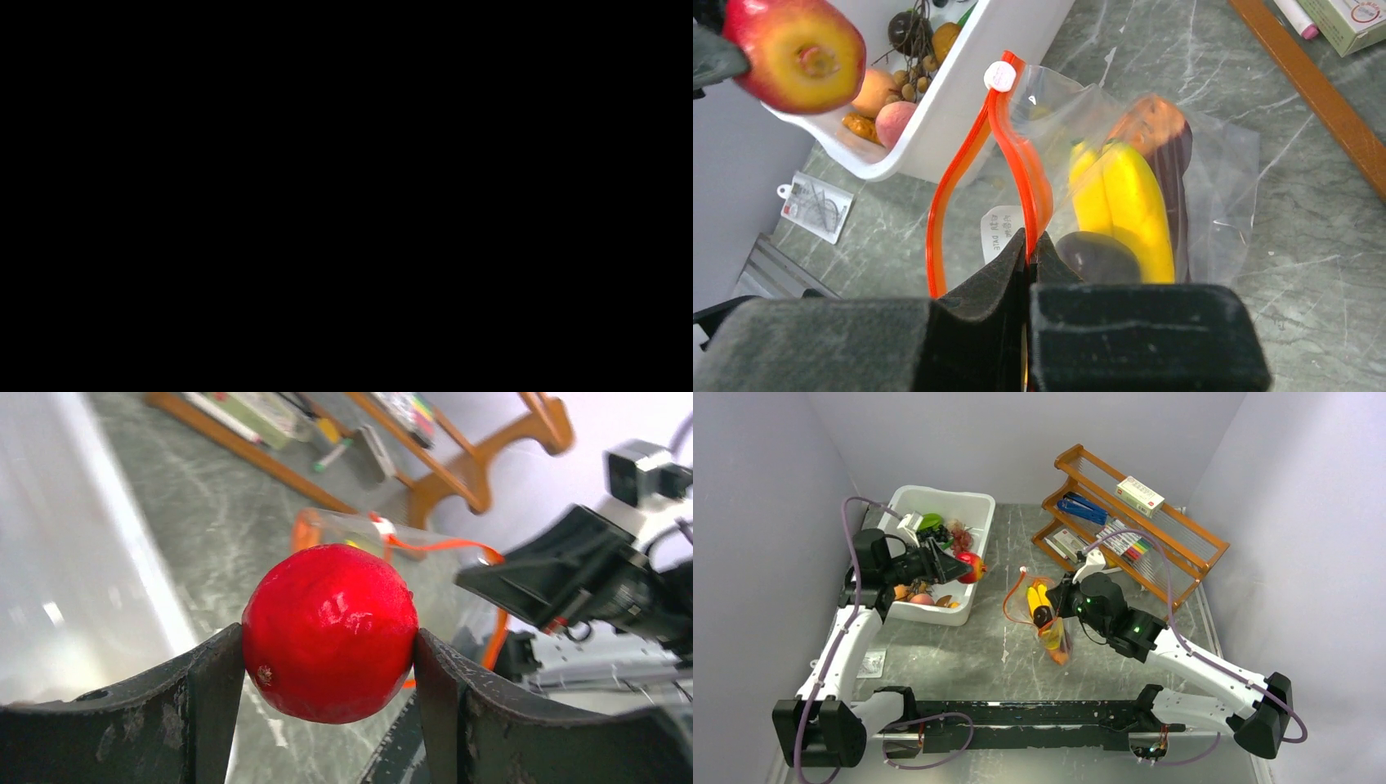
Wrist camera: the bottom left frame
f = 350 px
Query: Tell me the width of the red round fruit at x=329, y=620 in the real world.
Result: 6.4 centimetres
